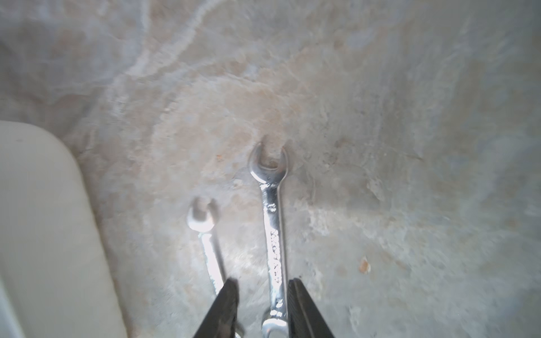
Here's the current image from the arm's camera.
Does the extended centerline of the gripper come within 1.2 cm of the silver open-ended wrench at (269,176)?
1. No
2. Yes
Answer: 1. No
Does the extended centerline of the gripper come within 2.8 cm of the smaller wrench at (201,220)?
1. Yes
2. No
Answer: 2. No
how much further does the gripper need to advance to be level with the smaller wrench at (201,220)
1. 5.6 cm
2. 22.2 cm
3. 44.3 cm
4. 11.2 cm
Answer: 1. 5.6 cm
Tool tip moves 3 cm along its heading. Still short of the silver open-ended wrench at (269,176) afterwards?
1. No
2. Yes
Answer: 2. Yes
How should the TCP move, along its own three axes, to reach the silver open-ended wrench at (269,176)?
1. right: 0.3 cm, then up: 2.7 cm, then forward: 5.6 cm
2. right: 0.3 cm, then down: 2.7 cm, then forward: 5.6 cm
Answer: 1. right: 0.3 cm, then up: 2.7 cm, then forward: 5.6 cm
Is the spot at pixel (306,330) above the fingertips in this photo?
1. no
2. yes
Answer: 1. no
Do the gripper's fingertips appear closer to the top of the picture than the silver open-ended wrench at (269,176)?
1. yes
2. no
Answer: 2. no
